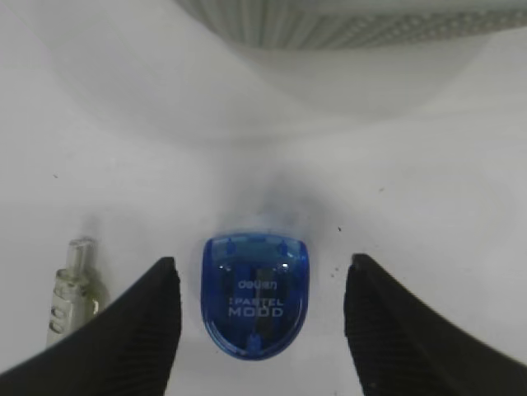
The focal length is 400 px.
- Would a 2 centimetres slot accommodate the untouched blue pencil sharpener at (254, 295) widthwise?
- no
